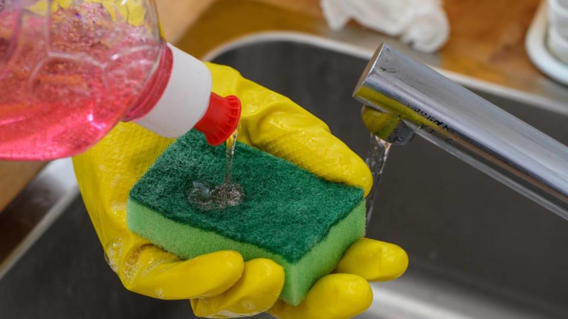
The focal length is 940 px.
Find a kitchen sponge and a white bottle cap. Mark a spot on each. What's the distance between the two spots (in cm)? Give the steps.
Kitchen sponge: pixel (255, 223), depth ≈ 42.1 cm
White bottle cap: pixel (180, 98), depth ≈ 38.3 cm
Gap in the image plane ≈ 6.1 cm
Depth gap = 42.1 − 38.3 = 3.8 cm
Distance = √(gap in the image plane² + depth gap²) = √(6.1² + 3.8²) = 7.2 cm
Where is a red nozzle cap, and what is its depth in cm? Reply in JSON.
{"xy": [220, 119], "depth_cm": 41.0}
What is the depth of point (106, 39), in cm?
39.3
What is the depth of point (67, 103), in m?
0.386
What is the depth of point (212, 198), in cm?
43.6
